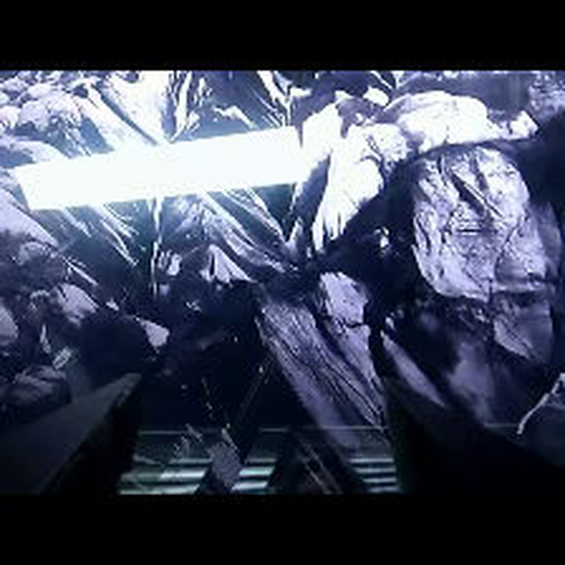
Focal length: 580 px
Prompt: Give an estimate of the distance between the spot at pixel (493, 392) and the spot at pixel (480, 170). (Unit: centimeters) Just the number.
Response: 13.1

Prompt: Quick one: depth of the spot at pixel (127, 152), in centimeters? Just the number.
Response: 33.5

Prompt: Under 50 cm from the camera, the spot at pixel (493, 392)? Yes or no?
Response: Yes

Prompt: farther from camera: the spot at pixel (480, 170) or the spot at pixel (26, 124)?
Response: spot at pixel (26, 124)

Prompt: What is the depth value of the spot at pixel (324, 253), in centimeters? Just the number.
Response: 32.8

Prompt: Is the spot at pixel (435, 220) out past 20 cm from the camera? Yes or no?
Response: Yes

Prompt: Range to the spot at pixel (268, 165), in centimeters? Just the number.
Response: 31.4

